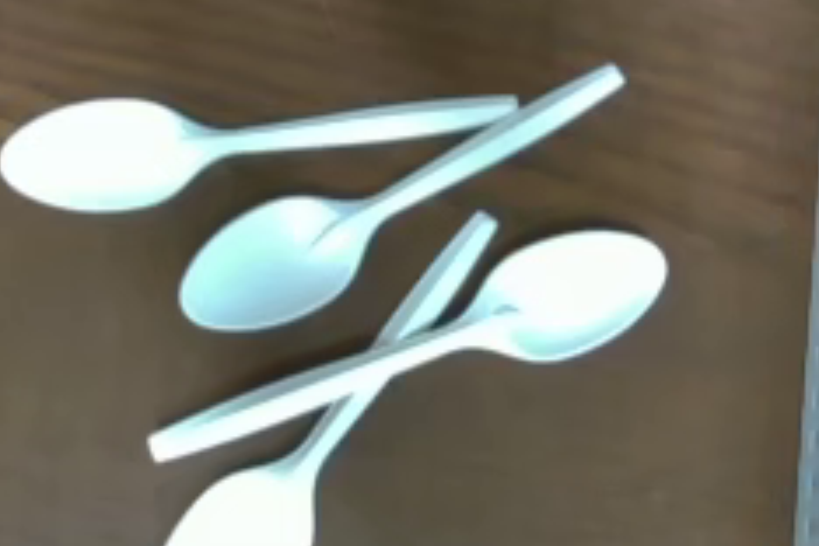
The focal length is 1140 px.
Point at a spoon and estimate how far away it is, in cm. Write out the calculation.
Position in the image: (278, 260)
Opposite edges: (183, 309), (596, 103)
Span in pixels = √((596 - 183)² + (309 - 103)²) = 462 px
True span ≈ 15.5 cm
Distance from the camera = focal length × true span / span in pixels = 1140 × 15.5 / 462 = 38.2 cm
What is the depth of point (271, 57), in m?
0.381
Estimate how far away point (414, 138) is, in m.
0.376
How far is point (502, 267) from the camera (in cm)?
36.0
